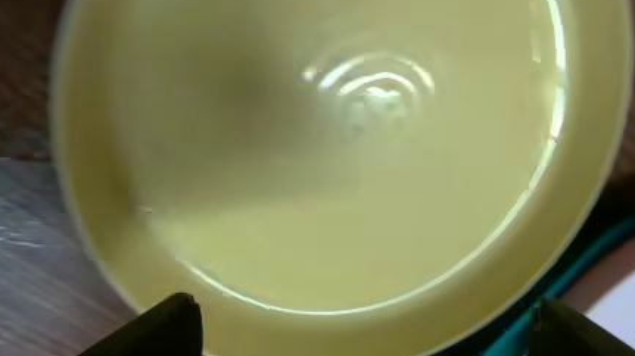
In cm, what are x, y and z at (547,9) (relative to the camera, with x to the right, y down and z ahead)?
(8.6, -6.3, 16.7)

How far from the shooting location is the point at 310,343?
0.610 feet

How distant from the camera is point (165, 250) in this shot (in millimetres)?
166

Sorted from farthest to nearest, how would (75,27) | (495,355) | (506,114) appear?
(495,355) > (506,114) > (75,27)

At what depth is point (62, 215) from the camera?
0.510ft

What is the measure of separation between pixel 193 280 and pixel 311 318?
1.89 inches

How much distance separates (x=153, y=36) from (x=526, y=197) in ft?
0.51

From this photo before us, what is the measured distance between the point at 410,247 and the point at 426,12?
9.2 cm

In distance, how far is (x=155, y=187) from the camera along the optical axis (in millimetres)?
158

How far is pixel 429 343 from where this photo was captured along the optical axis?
0.623 ft

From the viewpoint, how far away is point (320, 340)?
7.38 inches

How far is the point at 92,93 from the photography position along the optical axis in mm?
138

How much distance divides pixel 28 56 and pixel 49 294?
7.7cm

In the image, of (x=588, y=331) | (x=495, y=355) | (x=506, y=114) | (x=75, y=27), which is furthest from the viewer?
(x=495, y=355)

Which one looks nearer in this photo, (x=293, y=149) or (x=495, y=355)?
(x=293, y=149)

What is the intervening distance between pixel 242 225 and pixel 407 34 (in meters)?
0.09

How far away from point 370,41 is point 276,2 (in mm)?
34

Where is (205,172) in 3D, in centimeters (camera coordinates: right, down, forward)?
(-3.6, -0.2, 16.1)

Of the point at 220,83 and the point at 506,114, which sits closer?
the point at 220,83

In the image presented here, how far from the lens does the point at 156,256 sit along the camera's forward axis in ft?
0.54

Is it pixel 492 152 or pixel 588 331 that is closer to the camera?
pixel 588 331

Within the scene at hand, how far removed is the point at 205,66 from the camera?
0.15 meters

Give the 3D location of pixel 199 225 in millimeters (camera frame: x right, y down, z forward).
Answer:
(-39, 16, 167)
